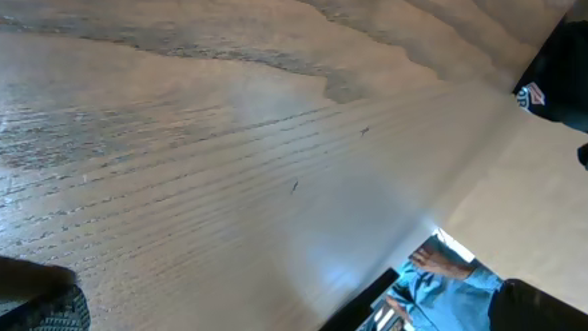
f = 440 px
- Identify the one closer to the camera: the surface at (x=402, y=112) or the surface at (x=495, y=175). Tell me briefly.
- Looks like the surface at (x=402, y=112).
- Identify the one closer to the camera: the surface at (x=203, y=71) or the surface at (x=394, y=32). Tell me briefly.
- Looks like the surface at (x=203, y=71).
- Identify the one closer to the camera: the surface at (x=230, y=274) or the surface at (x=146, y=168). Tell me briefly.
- Looks like the surface at (x=146, y=168).
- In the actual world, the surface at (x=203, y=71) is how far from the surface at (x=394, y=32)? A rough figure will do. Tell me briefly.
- Estimated: 3 in.
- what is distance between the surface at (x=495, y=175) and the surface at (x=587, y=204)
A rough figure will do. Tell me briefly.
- The distance is about 7 in.
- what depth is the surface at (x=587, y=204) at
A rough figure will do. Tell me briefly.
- Roughly 33 in.
